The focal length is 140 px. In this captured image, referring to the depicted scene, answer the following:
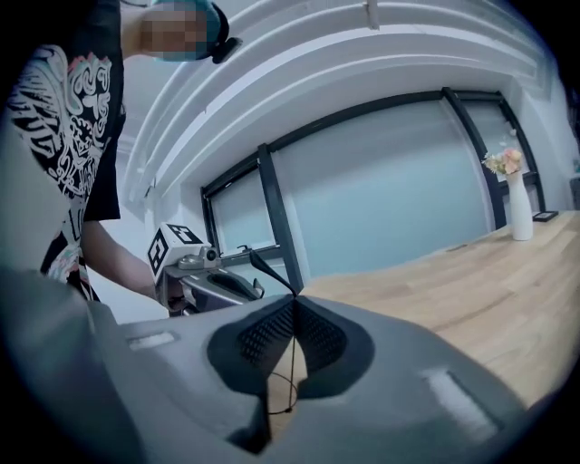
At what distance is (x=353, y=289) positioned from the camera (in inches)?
17.48

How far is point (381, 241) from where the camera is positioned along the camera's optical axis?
85.6 cm

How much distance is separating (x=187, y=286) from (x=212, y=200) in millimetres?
1632

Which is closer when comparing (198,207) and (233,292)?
(233,292)

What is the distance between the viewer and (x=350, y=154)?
906mm

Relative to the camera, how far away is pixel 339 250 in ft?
3.213

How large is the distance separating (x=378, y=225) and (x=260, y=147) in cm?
114.2

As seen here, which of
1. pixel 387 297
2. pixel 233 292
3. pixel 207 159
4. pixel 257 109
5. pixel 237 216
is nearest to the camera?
pixel 233 292

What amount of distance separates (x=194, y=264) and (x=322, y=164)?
3.476ft

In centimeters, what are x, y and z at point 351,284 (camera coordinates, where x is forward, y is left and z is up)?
(49.3, -23.3, -21.8)

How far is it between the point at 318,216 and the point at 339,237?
226mm

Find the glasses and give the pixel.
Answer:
(273, 271)

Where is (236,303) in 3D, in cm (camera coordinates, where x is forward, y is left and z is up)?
(13.7, 6.3, -8.4)

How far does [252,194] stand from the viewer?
1.252m

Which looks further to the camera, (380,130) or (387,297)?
(380,130)

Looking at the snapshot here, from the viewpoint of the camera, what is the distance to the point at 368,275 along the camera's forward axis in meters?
0.514

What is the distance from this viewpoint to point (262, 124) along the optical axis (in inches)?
33.83

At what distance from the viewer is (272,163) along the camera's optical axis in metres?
1.113
